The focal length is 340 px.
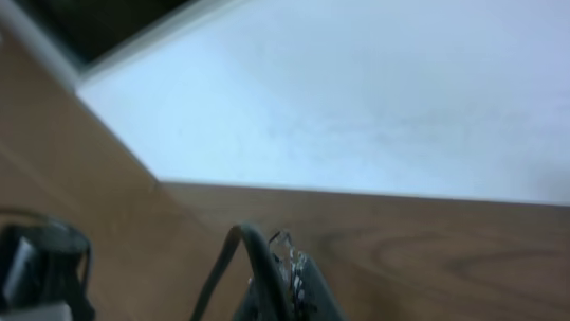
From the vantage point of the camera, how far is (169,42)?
22.43 inches

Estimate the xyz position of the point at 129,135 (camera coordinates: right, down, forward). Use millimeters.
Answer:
(-435, -71, 952)

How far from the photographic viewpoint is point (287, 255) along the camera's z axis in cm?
57.0

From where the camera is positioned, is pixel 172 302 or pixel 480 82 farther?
pixel 172 302

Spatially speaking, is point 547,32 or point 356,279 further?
point 356,279

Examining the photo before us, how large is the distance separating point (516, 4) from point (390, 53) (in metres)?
0.118

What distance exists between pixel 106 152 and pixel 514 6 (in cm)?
101.8

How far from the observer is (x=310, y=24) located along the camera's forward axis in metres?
0.402

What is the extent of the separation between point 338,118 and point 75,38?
0.816 metres

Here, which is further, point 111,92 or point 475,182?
point 111,92

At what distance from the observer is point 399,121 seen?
43.1cm

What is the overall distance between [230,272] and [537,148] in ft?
1.604

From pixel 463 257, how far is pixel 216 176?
0.579m

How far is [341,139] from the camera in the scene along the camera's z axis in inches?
20.08

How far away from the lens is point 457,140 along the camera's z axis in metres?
0.407

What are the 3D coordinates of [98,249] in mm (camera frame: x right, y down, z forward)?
(-524, 250, 952)

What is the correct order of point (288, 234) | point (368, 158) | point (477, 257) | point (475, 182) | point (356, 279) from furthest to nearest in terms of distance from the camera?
point (288, 234)
point (368, 158)
point (356, 279)
point (475, 182)
point (477, 257)

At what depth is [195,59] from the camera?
22.10 inches

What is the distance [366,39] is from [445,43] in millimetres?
81

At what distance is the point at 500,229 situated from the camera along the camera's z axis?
1.379ft

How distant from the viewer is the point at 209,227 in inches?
29.60

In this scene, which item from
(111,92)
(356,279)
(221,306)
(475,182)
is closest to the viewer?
(475,182)

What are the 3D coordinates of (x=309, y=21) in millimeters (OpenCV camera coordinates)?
(28, -161, 400)
